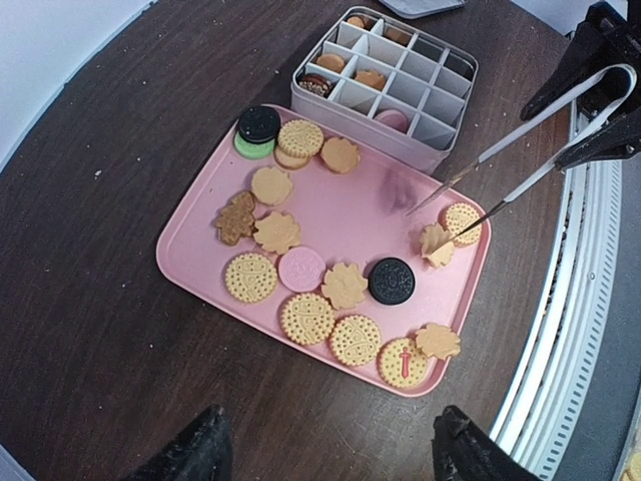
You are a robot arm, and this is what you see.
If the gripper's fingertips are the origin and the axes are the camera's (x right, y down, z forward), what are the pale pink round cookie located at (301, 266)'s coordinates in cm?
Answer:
(-2.7, -3.9, 22.2)
